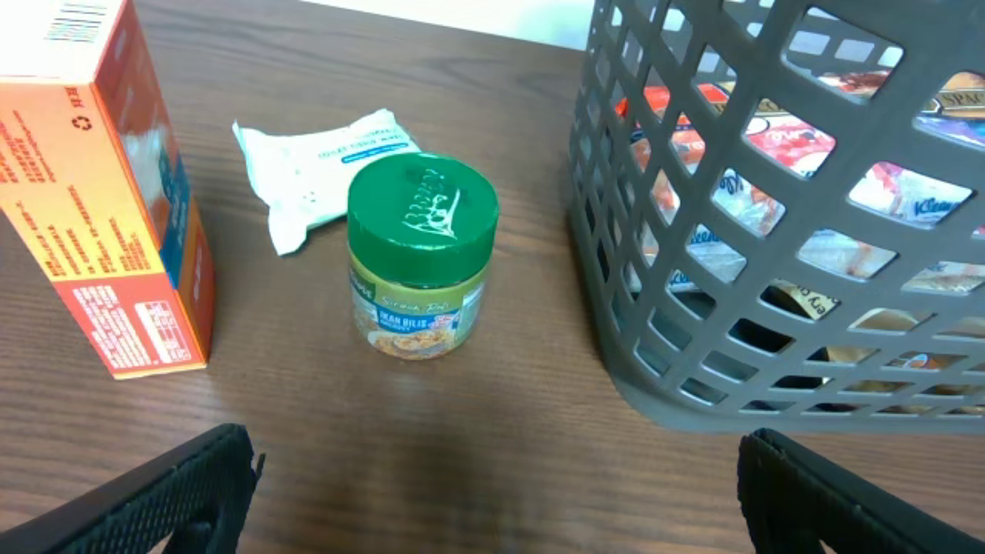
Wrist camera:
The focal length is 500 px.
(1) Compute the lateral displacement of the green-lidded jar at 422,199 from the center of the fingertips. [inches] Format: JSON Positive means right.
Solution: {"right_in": -1.2}
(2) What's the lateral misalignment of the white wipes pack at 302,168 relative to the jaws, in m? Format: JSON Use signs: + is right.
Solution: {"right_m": -0.112}
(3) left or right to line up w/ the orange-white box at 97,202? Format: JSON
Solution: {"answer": "left"}
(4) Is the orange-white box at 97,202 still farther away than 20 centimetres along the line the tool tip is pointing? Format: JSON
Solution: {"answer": false}
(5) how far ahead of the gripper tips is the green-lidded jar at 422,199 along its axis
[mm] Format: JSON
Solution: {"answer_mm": 138}
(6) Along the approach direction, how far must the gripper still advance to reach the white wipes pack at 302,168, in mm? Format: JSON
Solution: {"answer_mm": 215}
